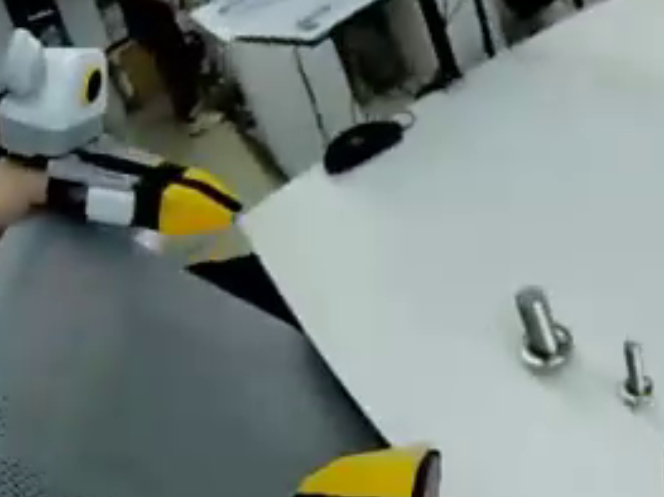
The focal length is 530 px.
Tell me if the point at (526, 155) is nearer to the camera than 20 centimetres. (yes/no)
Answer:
No.
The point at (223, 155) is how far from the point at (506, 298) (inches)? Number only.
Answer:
116.8
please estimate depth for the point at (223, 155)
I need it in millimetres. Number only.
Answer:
3201
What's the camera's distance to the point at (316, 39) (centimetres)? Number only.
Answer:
71.8
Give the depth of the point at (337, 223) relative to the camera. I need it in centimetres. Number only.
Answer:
60.6
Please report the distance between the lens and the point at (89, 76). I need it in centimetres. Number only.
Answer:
33.5
